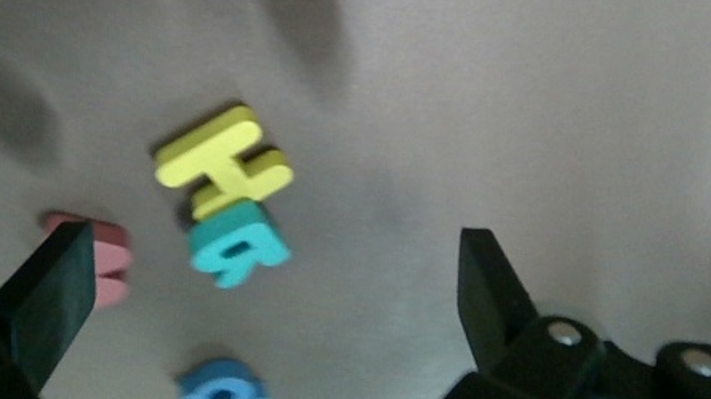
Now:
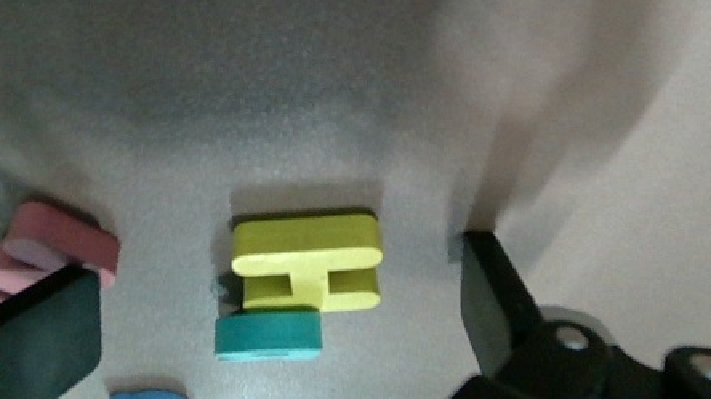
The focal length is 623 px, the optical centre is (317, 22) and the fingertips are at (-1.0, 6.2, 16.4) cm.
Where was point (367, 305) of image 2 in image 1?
[284, 179]
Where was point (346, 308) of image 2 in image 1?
[271, 188]
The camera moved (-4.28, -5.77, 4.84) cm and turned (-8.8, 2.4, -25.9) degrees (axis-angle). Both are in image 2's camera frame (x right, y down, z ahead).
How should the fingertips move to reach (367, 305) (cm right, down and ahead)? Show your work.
In image 1: (284, 179)
Lens distortion: small
Without the rotation = (284, 179) rotated by (8.8, -2.4, 25.9) degrees = (217, 49)
Disparity in y = 49 − 305 = -256 px
Pixels from centre = 49 − 22 = 27 px
Depth = (focal length × move down − pixels from centre × move ahead) / disparity = (623 × (-5.77) − 27 × 4.84) / (-256) = (-3594.71 − 130.68) / (-256) = -3725.39 / (-256) = 14.6 cm
Right of the camera = (x − centre x) × depth / focal length = (367 − 317) × 14.6 / 623 = 1.2 cm
Down from the camera = (y − centre y) × depth / focal length = (305 − 22) × 14.6 / 623 = 6.6 cm
Offset = (right, down, depth) − fingertips = (1.2, 6.6, 14.6) − (-1.0, 6.2, 16.4) = (2.2, 0.4, -1.8) cm
Is that point where the fingertips would close? maybe
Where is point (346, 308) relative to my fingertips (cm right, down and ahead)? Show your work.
In image 1: (271, 188)
Lens distortion: small
Without the rotation = (271, 188) rotated by (8.8, -2.4, 25.9) degrees = (201, 51)
Disparity in y = 51 − 308 = -257 px
Pixels from centre = 51 − 22 = 29 px
Depth = (focal length × move down − pixels from centre × move ahead) / disparity = (623 × (-5.77) − 29 × 4.84) / (-257) = (-3594.71 − 140.36) / (-257) = -3735.07 / (-257) = 14.5 cm
Right of the camera = (x − centre x) × depth / focal length = (346 − 317) × 14.5 / 623 = 0.7 cm
Down from the camera = (y − centre y) × depth / focal length = (308 − 22) × 14.5 / 623 = 6.7 cm
Offset = (right, down, depth) − fingertips = (0.7, 6.7, 14.5) − (-1.0, 6.2, 16.4) = (1.7, 0.5, -1.9) cm
Is that point where the fingertips would close? yes
